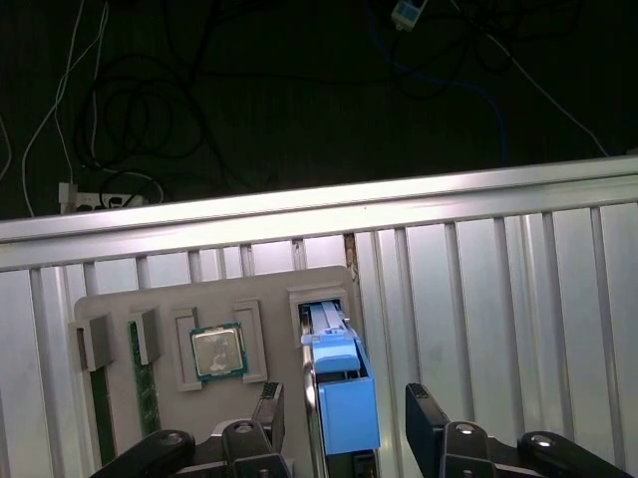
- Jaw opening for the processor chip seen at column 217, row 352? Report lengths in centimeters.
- The processor chip seen at column 217, row 352: about 3.6 centimeters.
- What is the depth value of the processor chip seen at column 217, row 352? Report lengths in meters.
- About 0.280 meters from the camera.
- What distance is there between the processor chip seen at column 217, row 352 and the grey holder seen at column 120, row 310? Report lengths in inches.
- Close to 3.2 inches.
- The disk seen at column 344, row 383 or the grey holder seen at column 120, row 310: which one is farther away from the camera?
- The grey holder is further.
